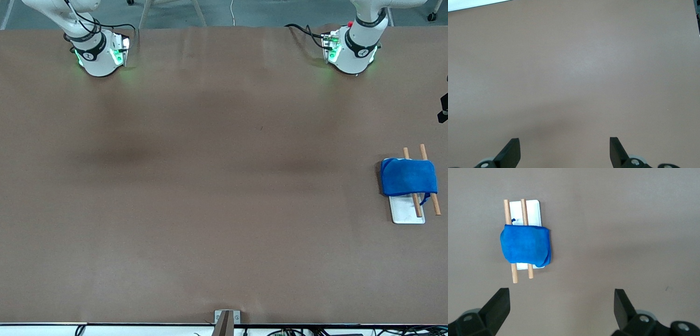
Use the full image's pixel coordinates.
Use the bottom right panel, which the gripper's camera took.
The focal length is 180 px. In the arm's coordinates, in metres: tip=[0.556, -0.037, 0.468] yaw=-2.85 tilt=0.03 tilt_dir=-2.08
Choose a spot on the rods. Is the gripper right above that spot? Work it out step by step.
Rods: at (506, 212)
Spot straight below the gripper: (567, 241)
Offset right in the image: about -0.166 m
Offset up in the image: about 0.100 m
Image right, in the arm's axes = (cos(yaw), sin(yaw)) = (cos(-2.85), sin(-2.85)) = (-0.958, -0.287)
Image up, in the arm's axes = (-sin(yaw), cos(yaw)) = (0.287, -0.958)
Move = offset right * image right + offset up * image up = -0.166 * (-0.958, -0.287) + 0.100 * (0.287, -0.958) = (0.188, -0.048) m
Target = tip + move = (0.556, -0.037) + (0.188, -0.048) = (0.744, -0.085) m
Length of the move = sqrt(0.188^2 + (-0.048)^2) = 0.194 m
Lined up (within 0.02 m)? 0.194 >= 0.02, so no
